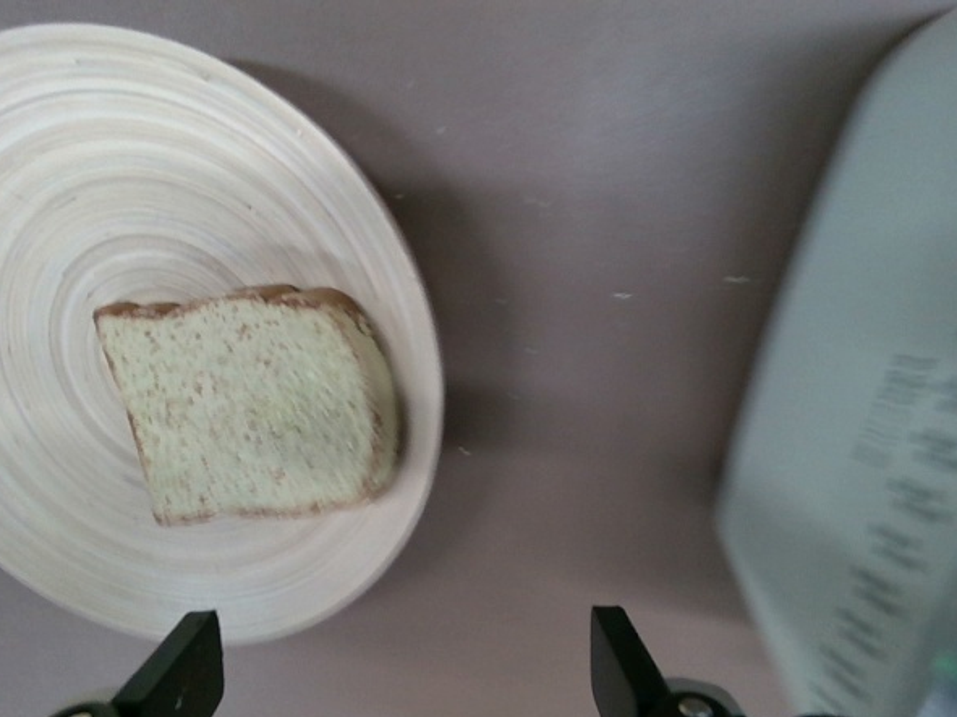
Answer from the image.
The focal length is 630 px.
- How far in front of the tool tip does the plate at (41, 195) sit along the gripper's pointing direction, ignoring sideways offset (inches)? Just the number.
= 5.8
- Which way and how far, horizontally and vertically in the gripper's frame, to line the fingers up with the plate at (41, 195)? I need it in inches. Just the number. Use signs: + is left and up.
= (7.0, 5.4)
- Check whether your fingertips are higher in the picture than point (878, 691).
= yes
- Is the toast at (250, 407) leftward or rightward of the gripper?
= left
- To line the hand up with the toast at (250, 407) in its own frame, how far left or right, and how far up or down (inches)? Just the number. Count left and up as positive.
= (3.2, 1.4)
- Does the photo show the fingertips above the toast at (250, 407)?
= no
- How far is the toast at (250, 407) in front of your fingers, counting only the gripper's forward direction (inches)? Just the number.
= 5.5
